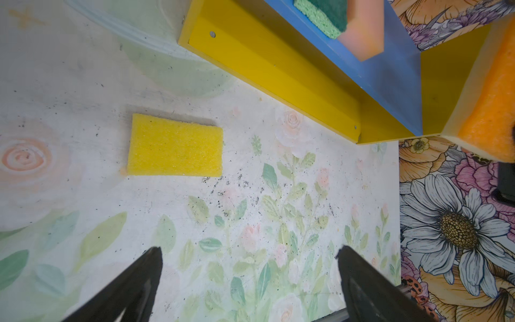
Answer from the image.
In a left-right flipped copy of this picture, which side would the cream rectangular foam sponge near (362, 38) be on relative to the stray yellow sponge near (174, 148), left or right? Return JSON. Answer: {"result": "left"}
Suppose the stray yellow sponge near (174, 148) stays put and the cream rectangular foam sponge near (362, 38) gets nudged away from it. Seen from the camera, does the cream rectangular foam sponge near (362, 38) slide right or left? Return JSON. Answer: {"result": "right"}
